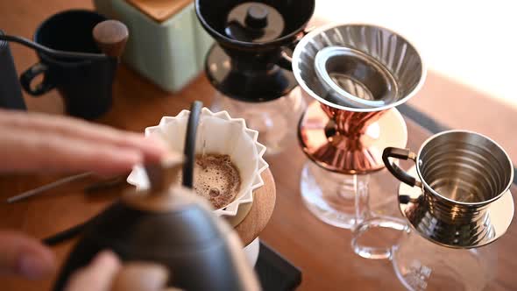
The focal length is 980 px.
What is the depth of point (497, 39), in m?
1.194
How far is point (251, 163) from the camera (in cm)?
81.2
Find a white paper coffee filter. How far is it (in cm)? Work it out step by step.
Location: (215, 143)
Edges: (146, 129), (267, 166)
Span in pixels = √((267 - 146)² + (166 - 129)²) = 127 px
True span ≈ 10.6 cm
Distance from the camera = focal length × true span / span in pixels = 980 × 10.6 / 127 = 81.8 cm
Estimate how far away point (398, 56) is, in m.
0.897
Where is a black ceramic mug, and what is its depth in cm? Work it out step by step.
Location: (73, 72)
Edges: (58, 13), (88, 118)
Span in pixels = √((88 - 58)² + (118 - 13)²) = 109 px
True span ≈ 10.9 cm
Distance from the camera = focal length × true span / span in pixels = 980 × 10.9 / 109 = 98.0 cm
